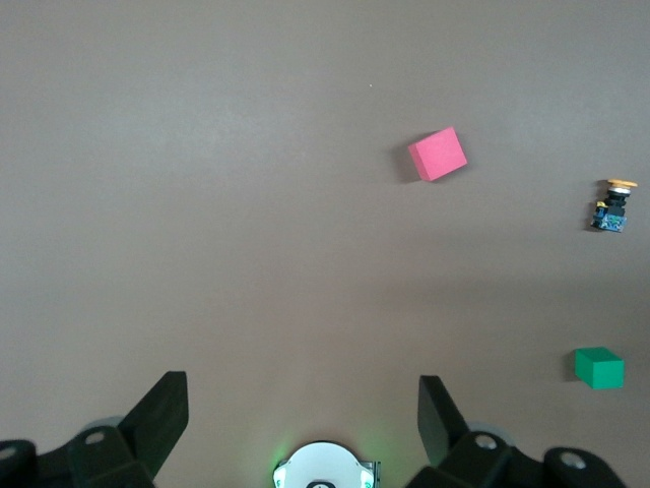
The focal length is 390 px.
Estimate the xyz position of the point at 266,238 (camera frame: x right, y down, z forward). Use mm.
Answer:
(-104, -17, 665)

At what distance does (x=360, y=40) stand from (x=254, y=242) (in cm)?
36.1

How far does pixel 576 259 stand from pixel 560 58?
323 mm

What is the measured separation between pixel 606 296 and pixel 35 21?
103.2 centimetres

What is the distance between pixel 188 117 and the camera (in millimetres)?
631

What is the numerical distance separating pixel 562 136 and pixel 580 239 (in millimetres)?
173

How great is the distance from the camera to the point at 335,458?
0.72 metres

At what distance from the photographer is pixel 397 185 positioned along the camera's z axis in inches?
25.32

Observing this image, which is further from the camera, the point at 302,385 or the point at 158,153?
the point at 302,385

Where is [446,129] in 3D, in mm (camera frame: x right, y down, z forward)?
(172, -173, 571)

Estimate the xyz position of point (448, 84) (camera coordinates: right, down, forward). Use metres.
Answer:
(0.188, -0.255, 0.612)

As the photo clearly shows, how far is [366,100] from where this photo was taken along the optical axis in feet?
2.03

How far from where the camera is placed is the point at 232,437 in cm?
74.0

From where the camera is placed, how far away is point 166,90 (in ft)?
2.05

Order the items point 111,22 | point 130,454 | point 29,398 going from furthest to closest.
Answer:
1. point 29,398
2. point 111,22
3. point 130,454

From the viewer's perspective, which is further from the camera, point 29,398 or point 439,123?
point 29,398

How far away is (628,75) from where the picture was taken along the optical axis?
0.60m

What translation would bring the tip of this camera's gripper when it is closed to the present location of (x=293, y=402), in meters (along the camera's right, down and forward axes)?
(-0.054, 0.220, 0.558)

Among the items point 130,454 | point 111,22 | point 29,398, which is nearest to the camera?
point 130,454

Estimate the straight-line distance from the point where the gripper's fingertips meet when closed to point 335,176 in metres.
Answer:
0.51

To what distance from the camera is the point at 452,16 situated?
593 millimetres

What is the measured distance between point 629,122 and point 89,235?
904 millimetres

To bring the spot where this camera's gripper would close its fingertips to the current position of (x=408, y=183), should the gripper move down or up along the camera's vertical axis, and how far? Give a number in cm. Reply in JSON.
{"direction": "up", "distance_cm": 16.8}

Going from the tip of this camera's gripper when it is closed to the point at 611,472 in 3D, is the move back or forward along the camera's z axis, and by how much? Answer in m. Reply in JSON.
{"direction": "back", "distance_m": 0.071}

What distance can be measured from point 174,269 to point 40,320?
10.68 inches

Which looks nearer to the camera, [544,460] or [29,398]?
[544,460]

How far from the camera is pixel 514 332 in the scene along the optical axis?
68.7 centimetres
